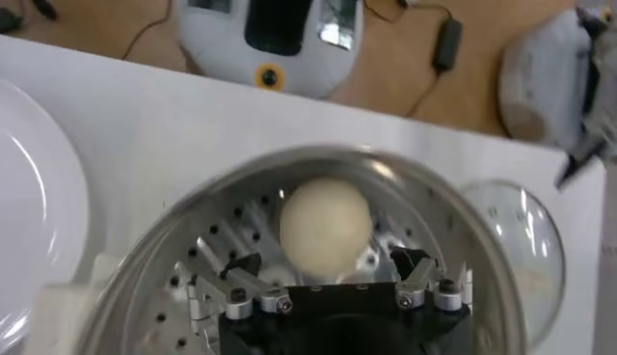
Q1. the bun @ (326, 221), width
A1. 6.8 cm.

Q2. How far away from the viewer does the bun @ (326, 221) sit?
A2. 22.5 cm.

